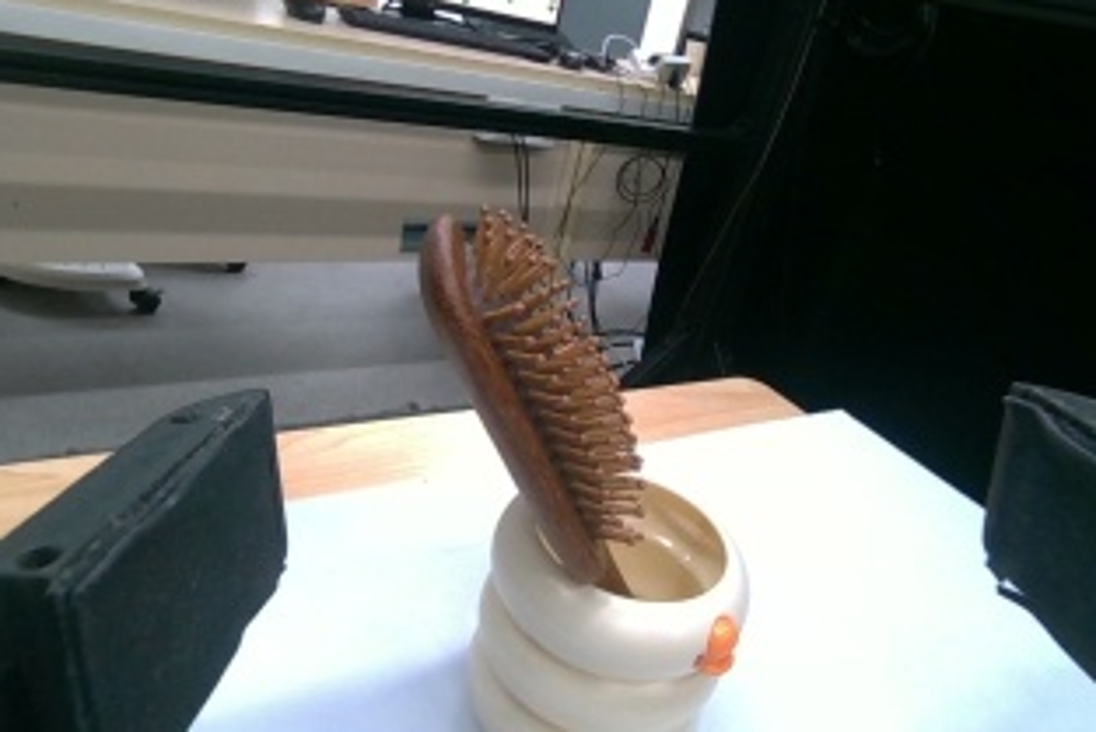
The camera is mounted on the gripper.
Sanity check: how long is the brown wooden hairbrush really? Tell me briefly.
About 11 centimeters, I think.
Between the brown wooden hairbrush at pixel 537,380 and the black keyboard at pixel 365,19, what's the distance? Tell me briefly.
Estimated: 146 centimeters.
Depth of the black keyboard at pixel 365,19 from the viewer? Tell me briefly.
Roughly 146 centimeters from the viewpoint.
